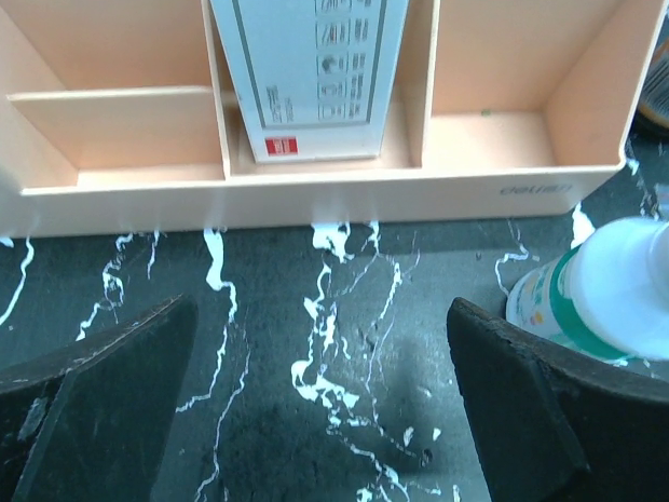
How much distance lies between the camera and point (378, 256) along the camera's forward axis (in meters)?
0.202

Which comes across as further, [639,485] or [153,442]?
[153,442]

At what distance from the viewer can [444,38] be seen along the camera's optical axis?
18.1 centimetres

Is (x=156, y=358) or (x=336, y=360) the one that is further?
(x=336, y=360)

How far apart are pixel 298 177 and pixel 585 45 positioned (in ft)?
0.463

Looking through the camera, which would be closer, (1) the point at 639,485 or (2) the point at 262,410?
(1) the point at 639,485

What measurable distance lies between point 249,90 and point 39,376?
10.5cm

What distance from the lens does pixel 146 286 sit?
7.65 inches

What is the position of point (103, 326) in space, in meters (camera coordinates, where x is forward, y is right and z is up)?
(0.187, -0.105, -0.034)

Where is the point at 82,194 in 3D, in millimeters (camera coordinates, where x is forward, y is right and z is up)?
(167, -102, 23)

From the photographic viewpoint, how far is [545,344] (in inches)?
4.05

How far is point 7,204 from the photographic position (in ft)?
0.561

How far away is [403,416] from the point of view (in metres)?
0.177

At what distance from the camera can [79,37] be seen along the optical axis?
6.65 inches

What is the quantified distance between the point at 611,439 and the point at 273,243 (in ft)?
0.523

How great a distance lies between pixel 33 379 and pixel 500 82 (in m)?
0.218

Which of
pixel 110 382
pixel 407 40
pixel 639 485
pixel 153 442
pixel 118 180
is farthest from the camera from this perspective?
pixel 118 180

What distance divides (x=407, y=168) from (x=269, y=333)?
95 mm

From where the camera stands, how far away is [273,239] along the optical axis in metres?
0.204

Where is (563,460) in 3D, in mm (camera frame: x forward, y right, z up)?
(77, 42, -38)

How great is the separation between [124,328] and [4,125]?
105mm

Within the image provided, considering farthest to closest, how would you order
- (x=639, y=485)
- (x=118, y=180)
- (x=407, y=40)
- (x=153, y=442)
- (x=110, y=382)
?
(x=118, y=180) → (x=407, y=40) → (x=153, y=442) → (x=110, y=382) → (x=639, y=485)

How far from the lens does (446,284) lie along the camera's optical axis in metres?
0.198
